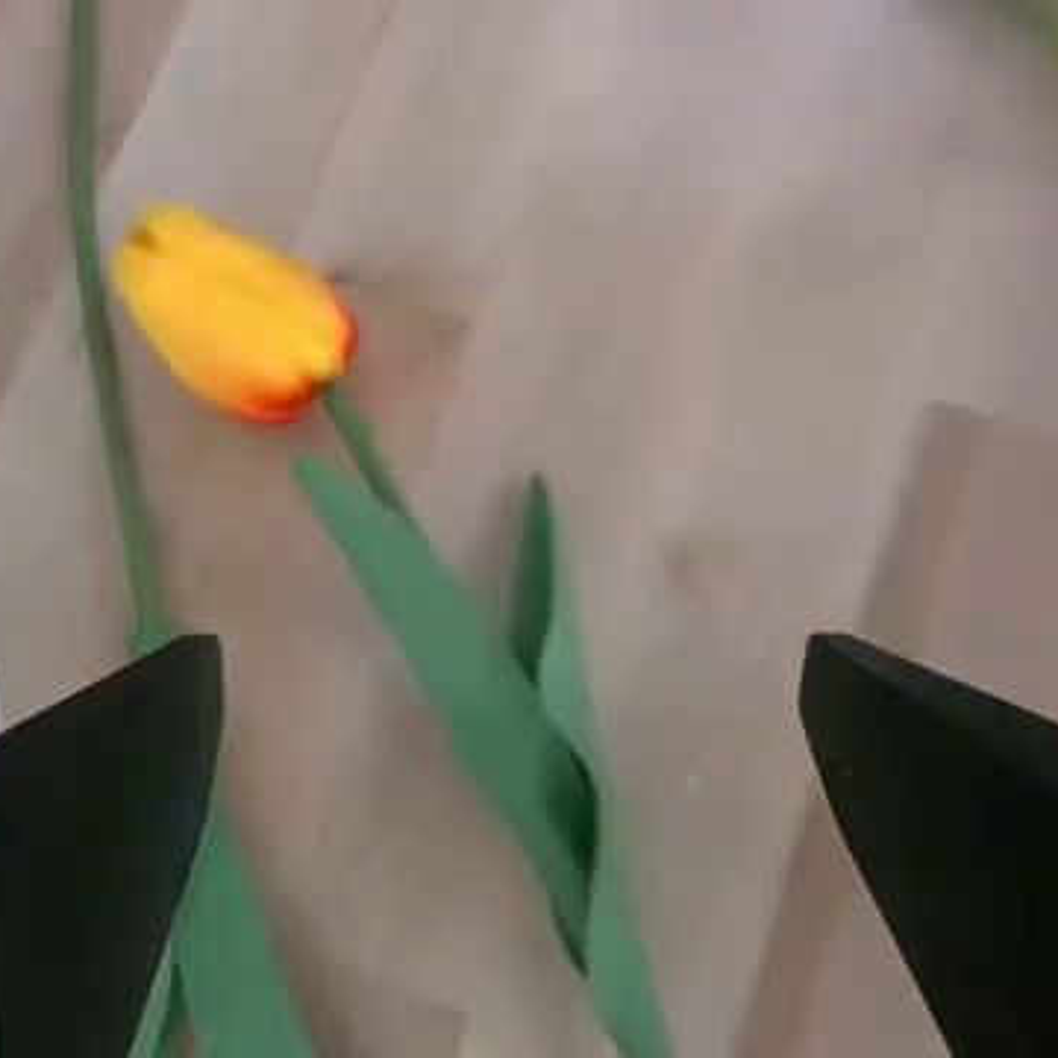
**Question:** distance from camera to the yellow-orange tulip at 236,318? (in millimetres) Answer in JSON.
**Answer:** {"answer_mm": 174}

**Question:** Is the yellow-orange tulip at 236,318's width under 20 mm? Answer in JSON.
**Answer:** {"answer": false}

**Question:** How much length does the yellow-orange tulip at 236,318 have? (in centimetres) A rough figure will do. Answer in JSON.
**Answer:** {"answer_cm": 5}

